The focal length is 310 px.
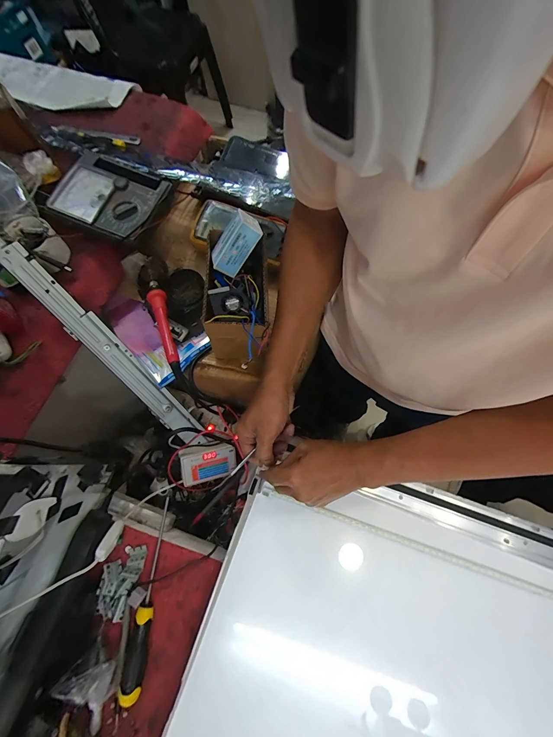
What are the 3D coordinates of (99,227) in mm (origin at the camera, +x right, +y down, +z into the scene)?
(-267, -212, 473)

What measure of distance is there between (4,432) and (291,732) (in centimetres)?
193.2

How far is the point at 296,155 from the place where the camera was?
1.001 ft

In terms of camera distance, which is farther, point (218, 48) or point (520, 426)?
point (218, 48)

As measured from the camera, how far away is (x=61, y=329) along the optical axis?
0.45 m

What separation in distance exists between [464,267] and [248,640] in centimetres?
217.4

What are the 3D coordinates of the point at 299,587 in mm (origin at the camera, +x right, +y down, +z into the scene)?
(145, 1394, 2003)

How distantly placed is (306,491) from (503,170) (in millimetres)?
327

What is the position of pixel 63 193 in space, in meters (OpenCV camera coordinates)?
(-0.323, -0.266, 0.476)

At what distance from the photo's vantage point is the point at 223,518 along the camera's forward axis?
59.2cm

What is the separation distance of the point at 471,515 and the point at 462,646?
1943mm

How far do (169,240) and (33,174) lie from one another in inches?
7.81

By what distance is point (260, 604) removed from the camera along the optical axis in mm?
1887

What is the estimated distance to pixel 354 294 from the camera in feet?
1.15

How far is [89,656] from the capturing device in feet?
1.31

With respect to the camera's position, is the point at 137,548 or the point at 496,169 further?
the point at 137,548

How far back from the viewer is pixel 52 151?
52.8cm

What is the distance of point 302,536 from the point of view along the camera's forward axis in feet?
7.39

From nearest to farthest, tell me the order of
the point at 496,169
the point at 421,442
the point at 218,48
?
1. the point at 496,169
2. the point at 421,442
3. the point at 218,48

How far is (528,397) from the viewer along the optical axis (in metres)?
0.26

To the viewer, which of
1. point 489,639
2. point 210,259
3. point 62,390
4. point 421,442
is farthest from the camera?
point 489,639

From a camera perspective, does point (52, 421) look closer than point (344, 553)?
Yes

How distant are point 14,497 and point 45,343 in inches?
8.90
